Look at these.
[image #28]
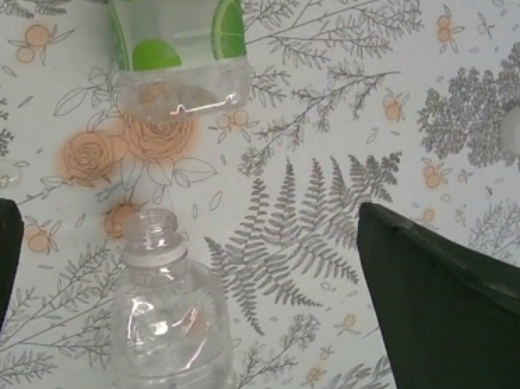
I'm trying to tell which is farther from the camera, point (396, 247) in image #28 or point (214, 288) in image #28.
Point (214, 288) in image #28.
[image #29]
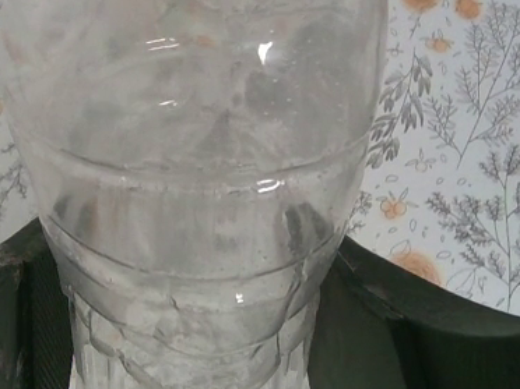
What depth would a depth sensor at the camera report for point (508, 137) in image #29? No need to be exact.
About 43 cm.
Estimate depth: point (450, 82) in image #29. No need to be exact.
That's 44 cm.
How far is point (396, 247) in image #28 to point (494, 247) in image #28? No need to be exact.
approx 33 cm
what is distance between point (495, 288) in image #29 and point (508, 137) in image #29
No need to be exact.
Estimated: 11 cm.
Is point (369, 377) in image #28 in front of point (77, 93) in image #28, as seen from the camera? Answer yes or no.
No
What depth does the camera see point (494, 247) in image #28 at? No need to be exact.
Roughly 43 cm from the viewpoint.
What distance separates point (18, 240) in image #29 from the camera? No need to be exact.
Roughly 11 cm.
